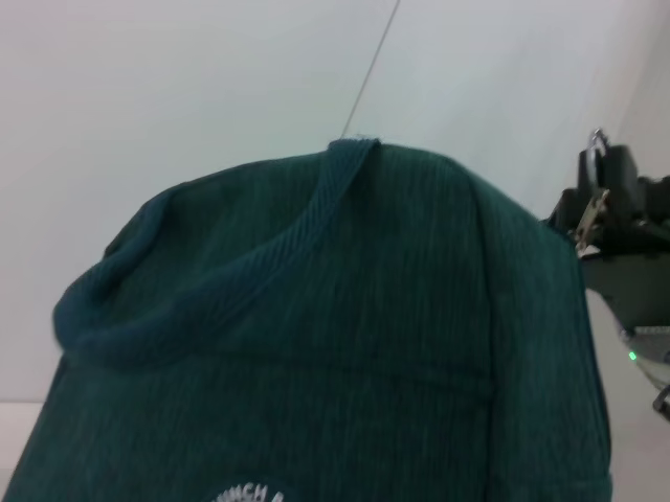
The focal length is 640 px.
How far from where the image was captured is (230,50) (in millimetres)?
505

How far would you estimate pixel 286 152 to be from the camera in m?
0.596

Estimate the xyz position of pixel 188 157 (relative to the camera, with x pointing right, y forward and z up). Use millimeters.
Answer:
(-111, 509, 77)

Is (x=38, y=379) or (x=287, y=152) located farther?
(x=287, y=152)

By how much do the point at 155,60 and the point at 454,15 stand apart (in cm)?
41.4

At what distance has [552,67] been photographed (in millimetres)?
1002

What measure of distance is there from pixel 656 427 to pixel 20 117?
4.214ft

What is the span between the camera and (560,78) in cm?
104.3

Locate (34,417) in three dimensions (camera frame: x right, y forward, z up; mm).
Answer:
(-209, 459, -117)

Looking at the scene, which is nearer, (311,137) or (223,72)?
(223,72)

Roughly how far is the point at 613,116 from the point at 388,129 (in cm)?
83.0

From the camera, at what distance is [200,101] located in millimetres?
499

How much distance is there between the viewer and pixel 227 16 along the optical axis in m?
0.491

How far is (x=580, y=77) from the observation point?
1.113 meters

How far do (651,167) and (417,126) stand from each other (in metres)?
0.822

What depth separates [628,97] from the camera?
1.370m
